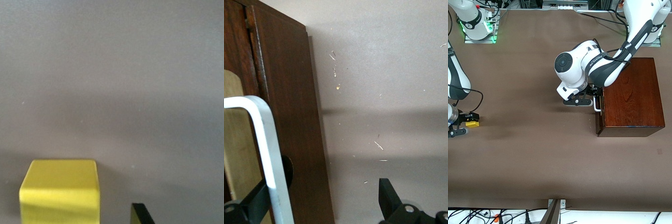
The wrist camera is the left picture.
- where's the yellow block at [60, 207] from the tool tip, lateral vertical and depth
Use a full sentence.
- The hand-frame displacement from the fingertips to the yellow block at [60, 207] is 2mm to the right, 4mm up and 5mm back.
